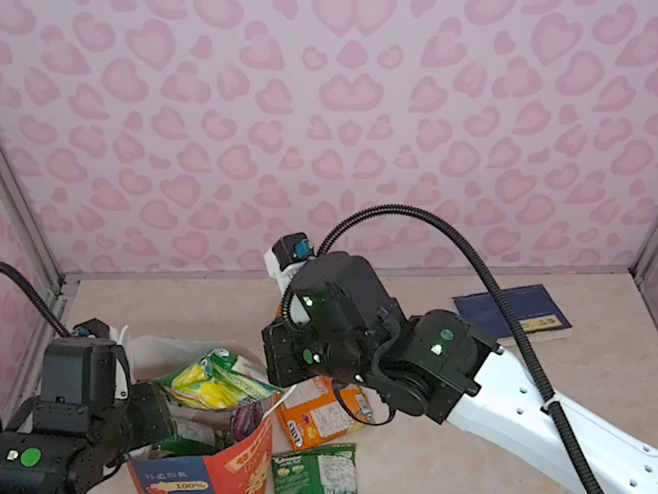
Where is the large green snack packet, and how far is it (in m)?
(316, 490), 0.900 m
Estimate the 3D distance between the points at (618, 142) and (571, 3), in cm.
27.0
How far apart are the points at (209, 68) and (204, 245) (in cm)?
35.7
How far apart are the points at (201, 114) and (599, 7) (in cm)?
61.5
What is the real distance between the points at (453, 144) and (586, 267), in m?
0.43
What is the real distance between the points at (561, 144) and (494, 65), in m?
0.20
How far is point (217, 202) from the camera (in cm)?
113.1
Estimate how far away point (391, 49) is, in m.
0.94
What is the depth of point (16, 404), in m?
1.09
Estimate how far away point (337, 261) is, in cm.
52.5
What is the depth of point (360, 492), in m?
0.94
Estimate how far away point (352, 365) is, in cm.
54.4
